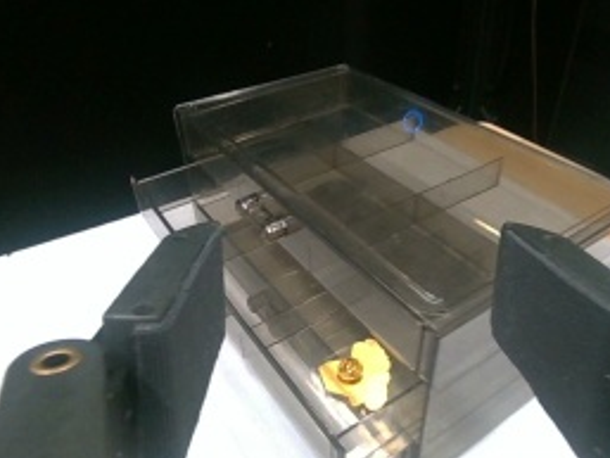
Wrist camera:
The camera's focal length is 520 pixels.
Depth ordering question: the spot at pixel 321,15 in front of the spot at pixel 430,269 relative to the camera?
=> No.
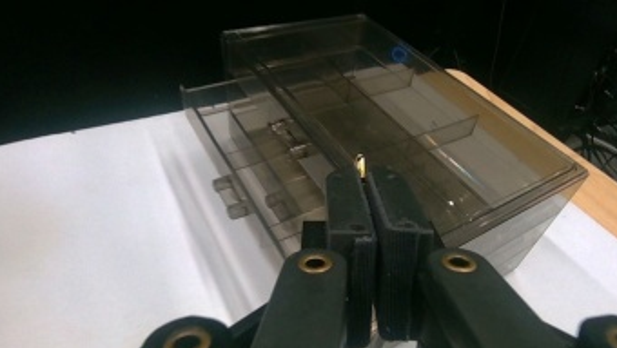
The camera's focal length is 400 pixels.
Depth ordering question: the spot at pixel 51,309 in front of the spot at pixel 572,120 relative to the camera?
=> Yes.
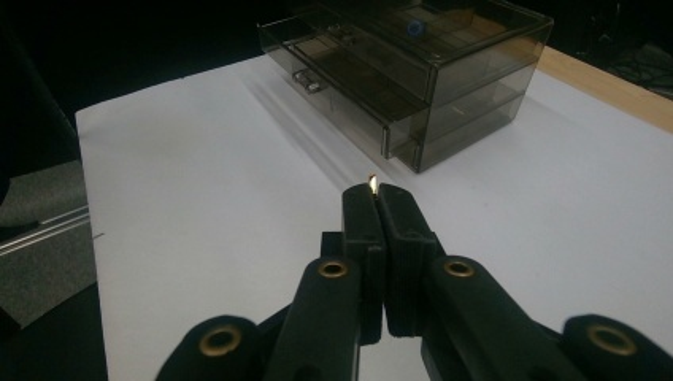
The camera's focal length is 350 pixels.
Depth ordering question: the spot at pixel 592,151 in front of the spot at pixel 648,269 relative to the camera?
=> No.
